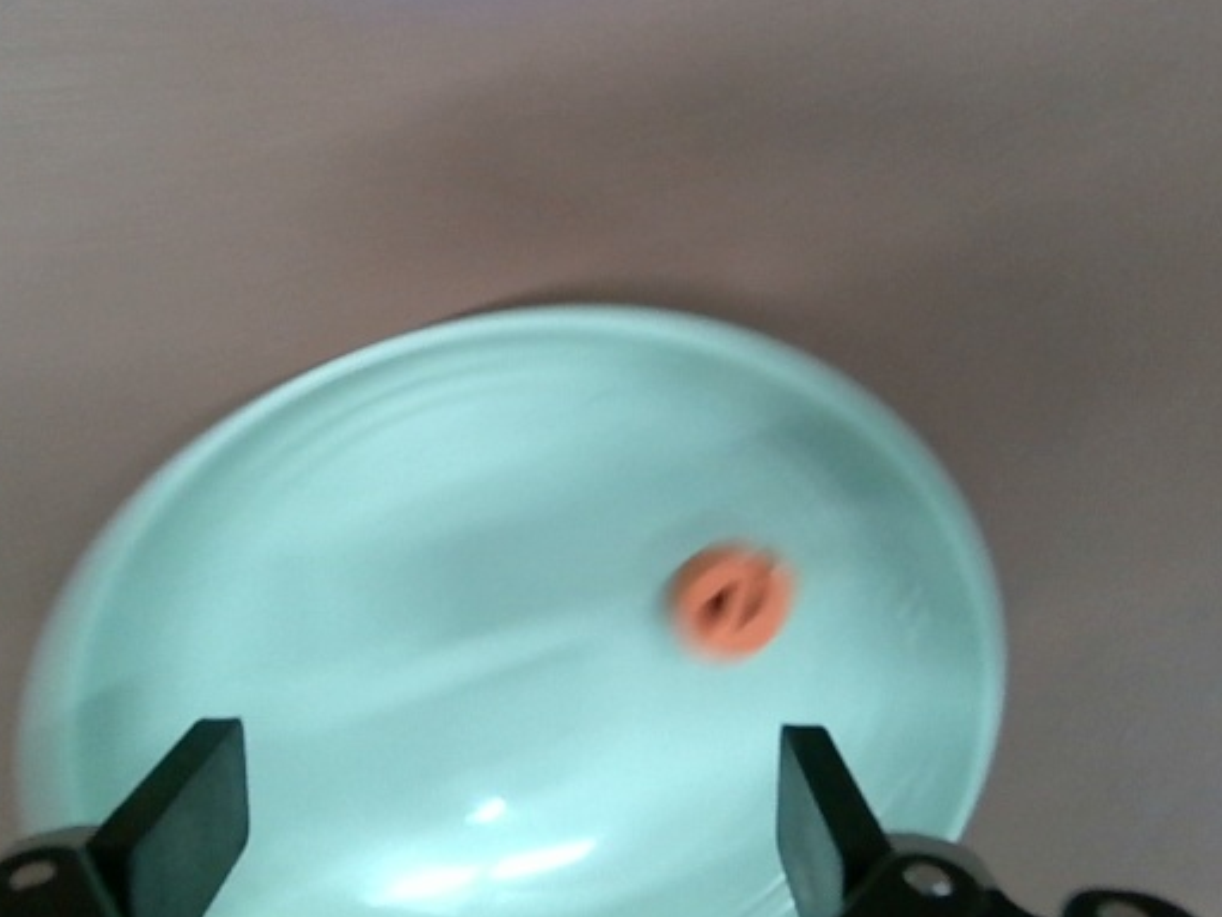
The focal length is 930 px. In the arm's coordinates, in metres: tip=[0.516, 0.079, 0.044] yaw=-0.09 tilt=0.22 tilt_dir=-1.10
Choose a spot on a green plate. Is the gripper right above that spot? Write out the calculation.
Green plate: at (409, 562)
Where the gripper would land: (507, 623)
Offset right in the picture ≈ -0.020 m
Offset up in the picture ≈ 0.016 m
Picture right, in the arm's axes = (cos(yaw), sin(yaw)) = (cos(-0.09), sin(-0.09)) = (0.996, -0.090)
Picture up, in the arm's axes = (-sin(yaw), cos(yaw)) = (0.090, 0.996)
Move = offset right · picture right + offset up · picture up = -0.020 · (0.996, -0.090) + 0.016 · (0.090, 0.996) = (-0.018, 0.018) m
New position = tip + move = (0.516, 0.079) + (-0.018, 0.018) = (0.498, 0.097) m
Distance to move = √((-0.018)² + 0.018²) = 0.025 m
Lined up (within 0.02 m)? 0.025 ≥ 0.02, so no
